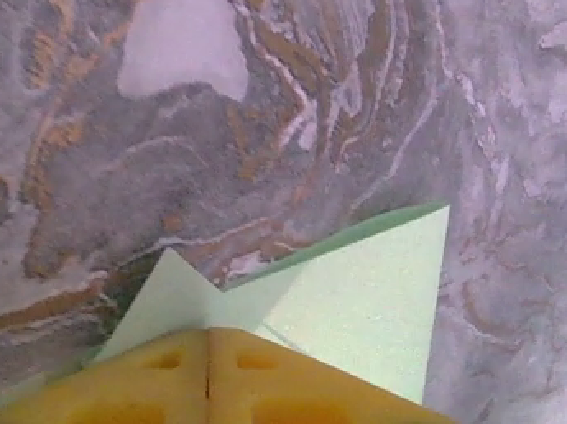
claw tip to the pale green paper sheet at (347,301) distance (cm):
4
